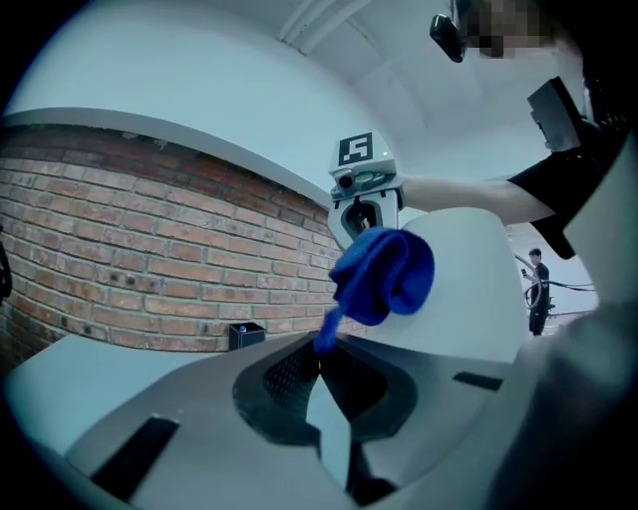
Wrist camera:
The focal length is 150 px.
More than 0.6 m between the camera and the small black box @ (246,336)?
no
More than 0.4 m between the camera and the surface at (256,317)?
yes
More than 0.29 m between the camera and the surface at (259,150)?
yes
More than 0.053 m between the camera and the surface at (299,395)?
yes
